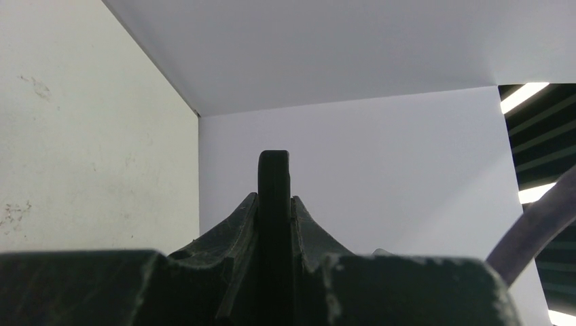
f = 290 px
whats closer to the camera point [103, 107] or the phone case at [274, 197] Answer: The phone case at [274, 197].
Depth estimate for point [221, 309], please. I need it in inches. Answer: 2.4 inches.
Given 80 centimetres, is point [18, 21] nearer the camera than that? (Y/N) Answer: Y.
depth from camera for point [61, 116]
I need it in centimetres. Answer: 35.9 centimetres.
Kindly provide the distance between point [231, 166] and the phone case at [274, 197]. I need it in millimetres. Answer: 800 millimetres.
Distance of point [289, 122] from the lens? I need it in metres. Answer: 0.921 metres.
